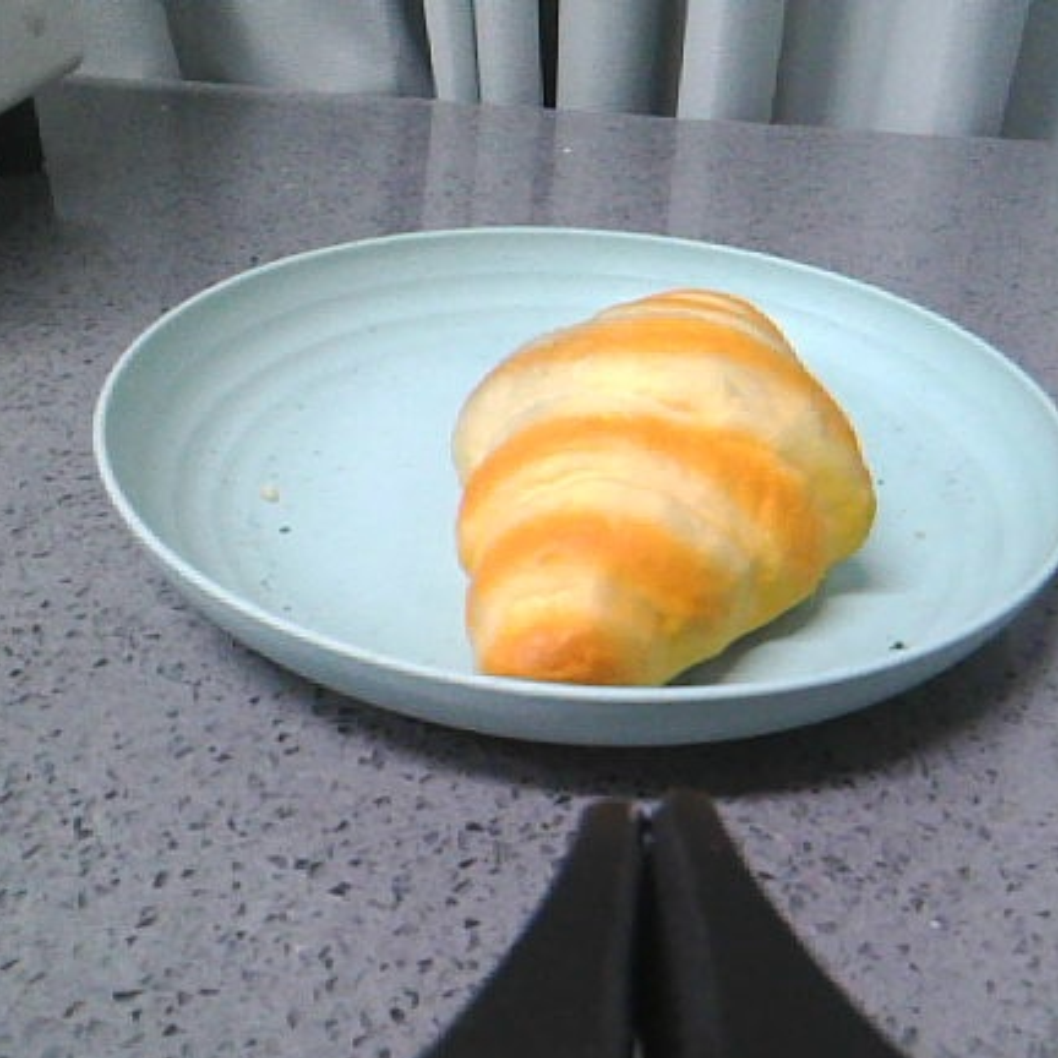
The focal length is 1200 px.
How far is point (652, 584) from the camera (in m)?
0.196
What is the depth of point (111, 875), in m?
0.174
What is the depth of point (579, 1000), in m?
0.079
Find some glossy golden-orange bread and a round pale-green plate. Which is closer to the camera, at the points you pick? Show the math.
Glossy golden-orange bread: at (657, 488), depth ≈ 20.4 cm
Round pale-green plate: at (258, 439), depth ≈ 27.0 cm
Depths: 20.4 < 27.0
Answer: glossy golden-orange bread
